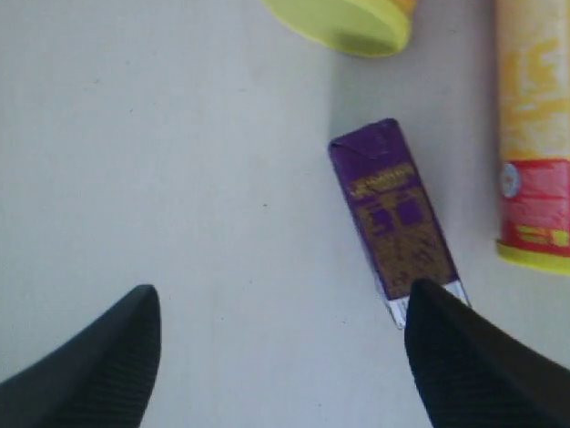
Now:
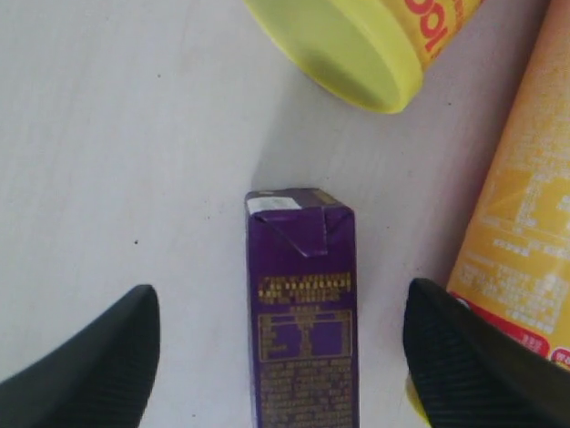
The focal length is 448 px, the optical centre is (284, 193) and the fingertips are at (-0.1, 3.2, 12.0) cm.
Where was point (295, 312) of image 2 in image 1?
[380, 199]
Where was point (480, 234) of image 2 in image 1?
[504, 111]
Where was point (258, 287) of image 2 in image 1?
[349, 190]
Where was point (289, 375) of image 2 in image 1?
[392, 245]
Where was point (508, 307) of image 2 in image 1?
[536, 150]
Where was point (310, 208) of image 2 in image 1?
[366, 127]
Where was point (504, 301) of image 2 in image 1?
[533, 147]
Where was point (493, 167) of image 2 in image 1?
[499, 61]
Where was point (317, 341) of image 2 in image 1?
[403, 216]
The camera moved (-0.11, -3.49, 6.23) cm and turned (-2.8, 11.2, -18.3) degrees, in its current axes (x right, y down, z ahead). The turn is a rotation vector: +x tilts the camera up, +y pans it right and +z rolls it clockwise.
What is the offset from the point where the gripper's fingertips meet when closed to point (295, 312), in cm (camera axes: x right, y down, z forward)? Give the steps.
Match in image 1: (380, 199)
Lens distortion: small
Without the rotation = (380, 199) rotated by (2.8, -11.2, 18.3) degrees = (289, 193)
Parallax in y = 193 − 312 = -119 px
Pixels from centre = 193 − 193 = 0 px
Depth = (focal length × move down − pixels from centre × move ahead) / parallax = (448 × (-3.49) − 0 × 6.23) / (-119) = (-1563.52 − 0) / (-119) = -1563.52 / (-119) = 13.1 cm
Right of the camera = (x − centre x) × depth / focal length = (295 − 284) × 13.1 / 448 = 0.3 cm
Down from the camera = (y − centre y) × depth / focal length = (312 − 193) × 13.1 / 448 = 3.5 cm
From the fingertips = (right, down, depth) − fingertips = (0.3, 3.5, 13.1) − (-0.1, 3.2, 12.0) = (0.4, 0.3, 1.1) cm
Between the fingers? maybe
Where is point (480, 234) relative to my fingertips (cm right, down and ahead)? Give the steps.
Match in image 1: (504, 111)
Lens distortion: small
Without the rotation = (504, 111) rotated by (2.8, -11.2, 18.3) degrees = (422, 151)
Parallax in y = 151 − 234 = -83 px
Pixels from centre = 151 − 193 = -42 px
Depth = (focal length × move down − pixels from centre × move ahead) / parallax = (448 × (-3.49) − (-42) × 6.23) / (-83) = (-1563.52 − (-261.66)) / (-83) = -1301.86 / (-83) = 15.7 cm
Right of the camera = (x − centre x) × depth / focal length = (480 − 284) × 15.7 / 448 = 6.9 cm
Down from the camera = (y − centre y) × depth / focal length = (234 − 193) × 15.7 / 448 = 1.4 cm
From the fingertips = (right, down, depth) − fingertips = (6.9, 1.4, 15.7) − (-0.1, 3.2, 12.0) = (7.0, -1.8, 3.7) cm
Between the fingers? no
